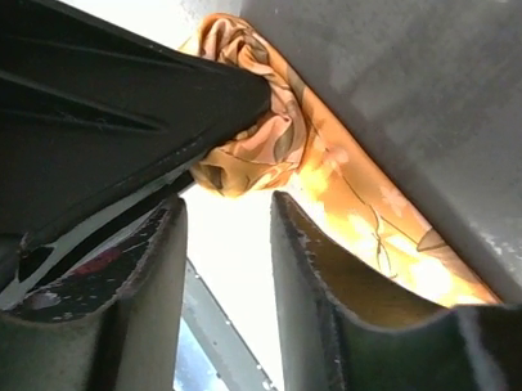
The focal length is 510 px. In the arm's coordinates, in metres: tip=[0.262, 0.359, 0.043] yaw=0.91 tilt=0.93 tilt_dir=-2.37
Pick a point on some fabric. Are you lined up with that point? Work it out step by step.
Fabric: at (300, 151)
Spot straight below the gripper: (273, 175)
Offset right in the picture ≈ 0.004 m
Offset up in the picture ≈ 0.011 m
Picture right, in the arm's axes = (cos(yaw), sin(yaw)) = (cos(0.91), sin(0.91)) = (0.614, 0.790)
Picture up, in the arm's axes = (-sin(yaw), cos(yaw)) = (-0.790, 0.614)
Move = offset right * picture right + offset up * picture up = 0.004 * (0.614, 0.790) + 0.011 * (-0.790, 0.614) = (-0.006, 0.010) m
New position = tip + move = (0.262, 0.359) + (-0.006, 0.010) = (0.256, 0.369) m
Distance to move = sqrt((-0.006)^2 + 0.010^2) = 0.012 m
Lined up (within 0.02 m)? 0.012 < 0.02, so yes
